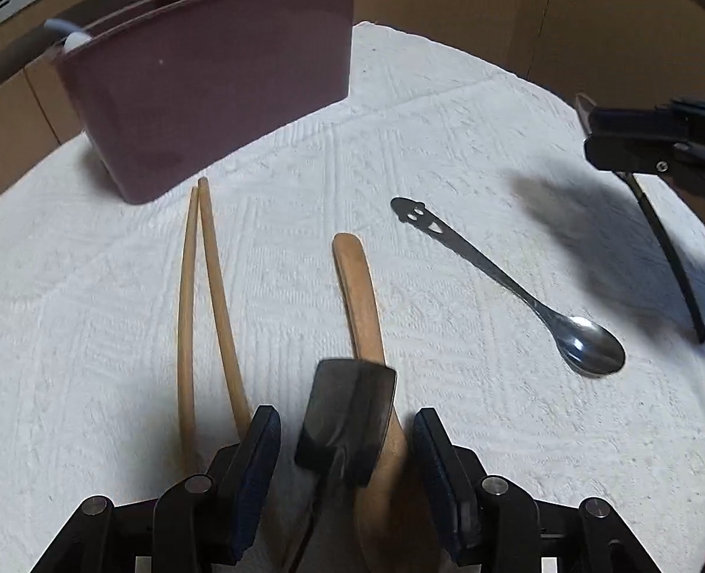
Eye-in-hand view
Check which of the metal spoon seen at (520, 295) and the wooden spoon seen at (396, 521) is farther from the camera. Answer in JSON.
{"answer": "metal spoon"}
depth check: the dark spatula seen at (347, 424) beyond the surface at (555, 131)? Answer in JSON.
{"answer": false}
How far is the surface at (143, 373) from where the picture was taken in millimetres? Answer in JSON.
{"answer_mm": 127}
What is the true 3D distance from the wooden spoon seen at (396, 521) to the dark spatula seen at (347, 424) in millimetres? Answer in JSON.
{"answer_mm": 38}
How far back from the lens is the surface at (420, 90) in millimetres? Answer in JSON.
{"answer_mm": 257}
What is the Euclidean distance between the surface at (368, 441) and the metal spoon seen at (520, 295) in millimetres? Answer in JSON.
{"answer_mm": 96}
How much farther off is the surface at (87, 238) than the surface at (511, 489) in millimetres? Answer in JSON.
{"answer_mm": 96}
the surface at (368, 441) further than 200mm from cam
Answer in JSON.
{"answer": false}
